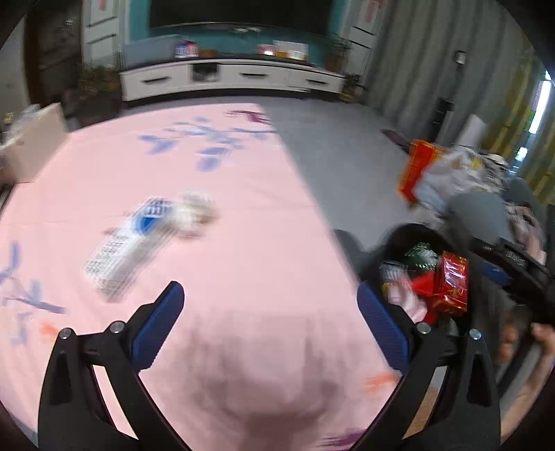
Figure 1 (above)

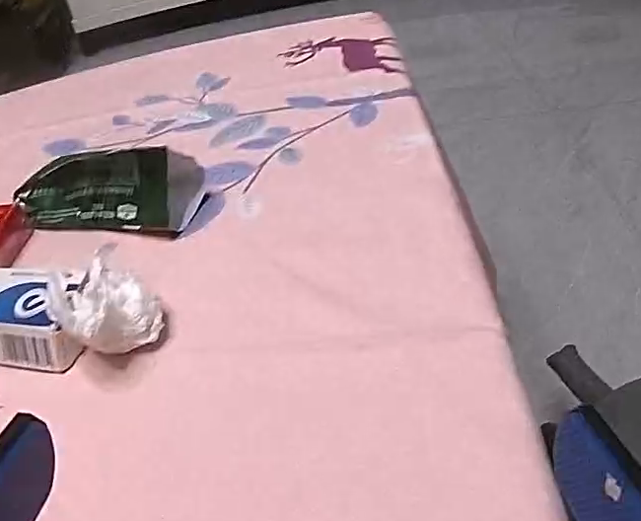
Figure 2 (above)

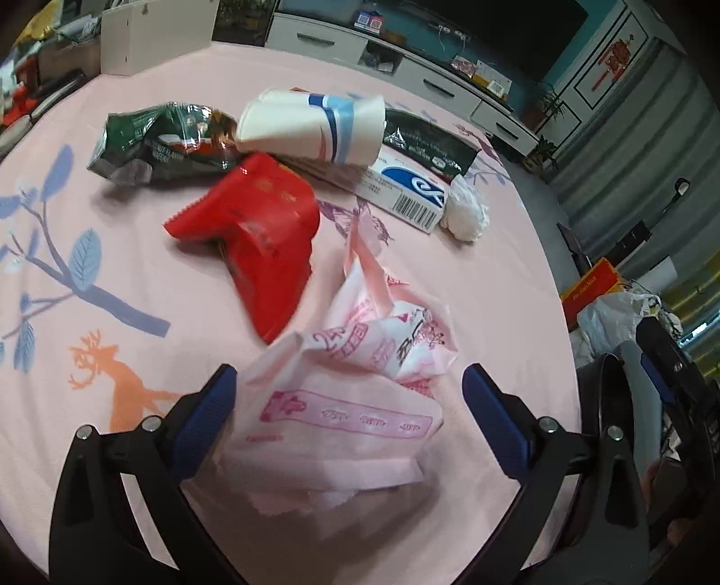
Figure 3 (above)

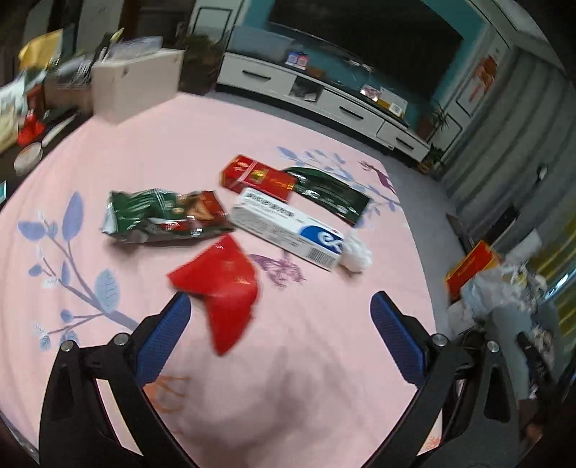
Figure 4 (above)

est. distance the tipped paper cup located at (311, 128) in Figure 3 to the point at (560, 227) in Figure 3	85 inches
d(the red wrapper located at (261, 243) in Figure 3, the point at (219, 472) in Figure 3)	4 inches
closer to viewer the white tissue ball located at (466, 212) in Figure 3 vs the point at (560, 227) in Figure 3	the white tissue ball located at (466, 212) in Figure 3
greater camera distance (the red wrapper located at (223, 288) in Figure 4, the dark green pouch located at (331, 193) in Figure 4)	the dark green pouch
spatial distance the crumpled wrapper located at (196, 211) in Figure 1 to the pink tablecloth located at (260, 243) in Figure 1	3 inches
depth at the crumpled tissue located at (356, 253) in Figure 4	9 inches
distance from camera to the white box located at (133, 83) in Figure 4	10 inches
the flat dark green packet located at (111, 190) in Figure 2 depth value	13 inches
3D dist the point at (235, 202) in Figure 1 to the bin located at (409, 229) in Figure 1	10 inches
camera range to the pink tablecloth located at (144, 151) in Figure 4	11 inches
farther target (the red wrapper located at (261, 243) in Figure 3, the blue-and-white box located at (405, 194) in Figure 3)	the blue-and-white box
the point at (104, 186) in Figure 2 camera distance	13 inches
